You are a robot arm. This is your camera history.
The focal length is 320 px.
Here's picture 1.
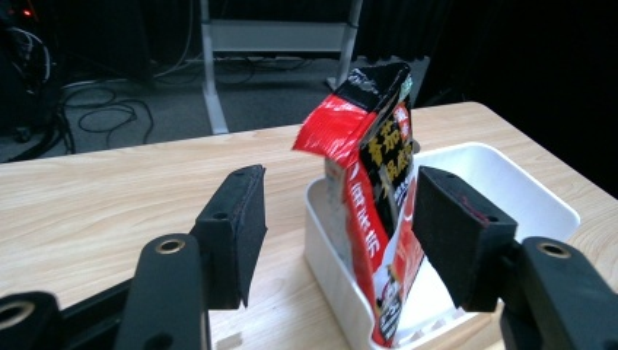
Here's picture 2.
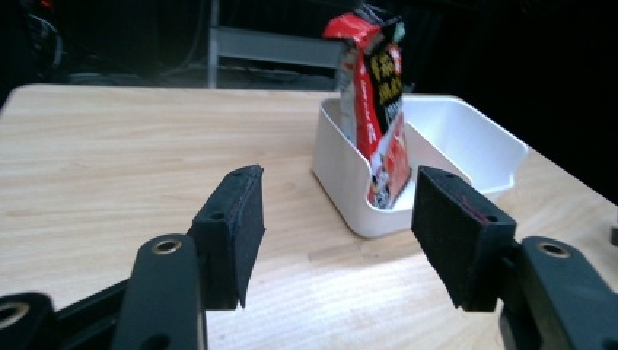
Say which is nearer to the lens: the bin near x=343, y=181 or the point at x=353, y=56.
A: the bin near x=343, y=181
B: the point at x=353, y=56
B
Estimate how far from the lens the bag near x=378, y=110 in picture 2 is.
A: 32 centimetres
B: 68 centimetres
A
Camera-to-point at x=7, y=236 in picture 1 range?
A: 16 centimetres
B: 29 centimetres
B
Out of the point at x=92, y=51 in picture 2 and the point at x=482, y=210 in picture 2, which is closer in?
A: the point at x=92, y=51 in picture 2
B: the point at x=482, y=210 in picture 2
B
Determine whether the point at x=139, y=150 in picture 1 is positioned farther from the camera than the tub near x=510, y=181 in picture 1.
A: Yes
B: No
A
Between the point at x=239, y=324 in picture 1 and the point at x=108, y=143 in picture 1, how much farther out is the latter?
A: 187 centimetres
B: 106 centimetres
B
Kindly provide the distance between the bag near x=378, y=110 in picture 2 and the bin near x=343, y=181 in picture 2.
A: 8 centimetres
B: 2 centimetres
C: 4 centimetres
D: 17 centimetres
A
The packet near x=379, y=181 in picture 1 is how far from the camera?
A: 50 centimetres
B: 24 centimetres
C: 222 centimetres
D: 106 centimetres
B
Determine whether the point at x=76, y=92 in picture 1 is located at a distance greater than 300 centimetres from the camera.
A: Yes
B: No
B
